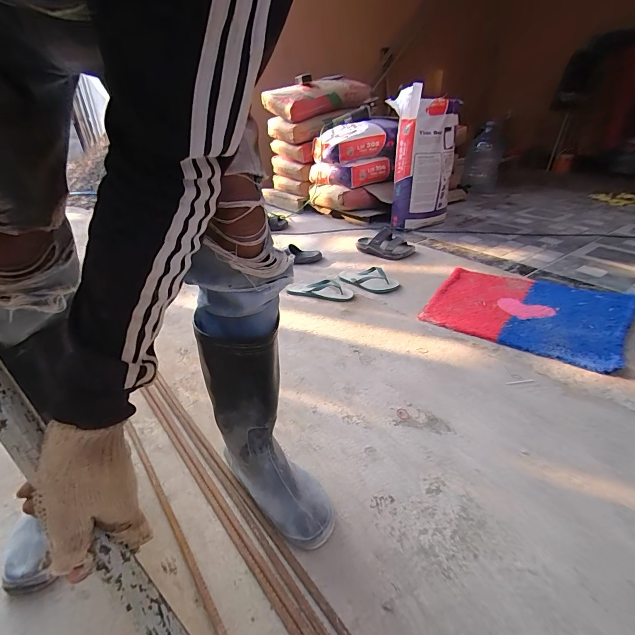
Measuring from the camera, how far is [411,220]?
2.052 metres

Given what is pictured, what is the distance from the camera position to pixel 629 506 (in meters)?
0.622

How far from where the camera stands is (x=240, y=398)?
0.518m

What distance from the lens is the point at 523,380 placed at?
37.71 inches

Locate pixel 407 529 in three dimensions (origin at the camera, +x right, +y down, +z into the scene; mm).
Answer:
(152, 359, 587)

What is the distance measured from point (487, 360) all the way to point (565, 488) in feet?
1.460

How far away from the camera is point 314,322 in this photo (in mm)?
1268

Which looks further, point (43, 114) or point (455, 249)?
point (455, 249)

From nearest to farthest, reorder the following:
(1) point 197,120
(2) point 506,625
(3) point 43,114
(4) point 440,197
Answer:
(1) point 197,120 → (3) point 43,114 → (2) point 506,625 → (4) point 440,197

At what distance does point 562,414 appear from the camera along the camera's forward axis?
0.854 metres

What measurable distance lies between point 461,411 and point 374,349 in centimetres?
32.4

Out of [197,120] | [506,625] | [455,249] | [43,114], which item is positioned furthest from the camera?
[455,249]

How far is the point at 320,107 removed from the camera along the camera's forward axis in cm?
238.2

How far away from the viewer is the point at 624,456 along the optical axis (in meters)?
0.746

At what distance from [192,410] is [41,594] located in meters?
0.413

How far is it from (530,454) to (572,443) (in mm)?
135

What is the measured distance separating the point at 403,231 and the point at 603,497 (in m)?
1.665

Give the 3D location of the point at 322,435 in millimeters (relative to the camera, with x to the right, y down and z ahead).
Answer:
(11, 262, 768)

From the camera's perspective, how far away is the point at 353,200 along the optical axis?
2.235 meters

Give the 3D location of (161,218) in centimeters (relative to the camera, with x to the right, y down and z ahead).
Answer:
(-12.2, -7.8, 27.2)

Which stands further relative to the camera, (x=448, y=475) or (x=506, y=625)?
(x=448, y=475)

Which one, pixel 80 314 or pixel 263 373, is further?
pixel 263 373

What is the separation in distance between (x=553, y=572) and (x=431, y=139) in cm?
185.6
